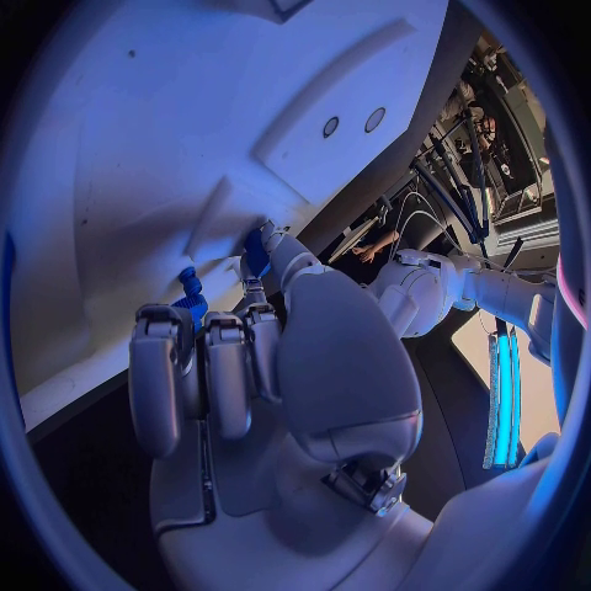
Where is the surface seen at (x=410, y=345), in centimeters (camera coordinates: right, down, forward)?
(181.5, 60.8, 208.9)

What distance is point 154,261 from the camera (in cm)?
7.7

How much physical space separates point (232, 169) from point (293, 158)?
0.119ft

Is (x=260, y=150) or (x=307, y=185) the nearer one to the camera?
(x=260, y=150)

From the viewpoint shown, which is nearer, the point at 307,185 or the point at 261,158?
the point at 261,158

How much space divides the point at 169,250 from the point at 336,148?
12.6 centimetres

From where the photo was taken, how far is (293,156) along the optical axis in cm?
8.4

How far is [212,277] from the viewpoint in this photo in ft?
0.503

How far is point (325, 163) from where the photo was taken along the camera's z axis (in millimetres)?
110

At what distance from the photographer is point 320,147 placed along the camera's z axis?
0.296 feet

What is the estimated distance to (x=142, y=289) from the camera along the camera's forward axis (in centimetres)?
8.3

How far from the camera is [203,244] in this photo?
91 millimetres

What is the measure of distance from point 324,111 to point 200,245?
3.69 inches

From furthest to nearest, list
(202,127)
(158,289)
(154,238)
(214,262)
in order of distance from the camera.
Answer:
(214,262) → (158,289) → (154,238) → (202,127)

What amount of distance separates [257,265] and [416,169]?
0.621m

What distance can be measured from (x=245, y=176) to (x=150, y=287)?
0.281 ft

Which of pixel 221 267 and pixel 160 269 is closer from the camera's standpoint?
pixel 160 269

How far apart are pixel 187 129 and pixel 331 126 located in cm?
7.8

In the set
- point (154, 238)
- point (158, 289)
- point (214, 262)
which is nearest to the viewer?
point (154, 238)

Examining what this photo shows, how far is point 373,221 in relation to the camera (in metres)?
1.265

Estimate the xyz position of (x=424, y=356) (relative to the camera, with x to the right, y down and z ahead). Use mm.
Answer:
(1773, 652, 1731)

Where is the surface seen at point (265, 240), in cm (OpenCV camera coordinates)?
(-1.8, -3.1, 11.5)

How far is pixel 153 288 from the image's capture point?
9.2 cm
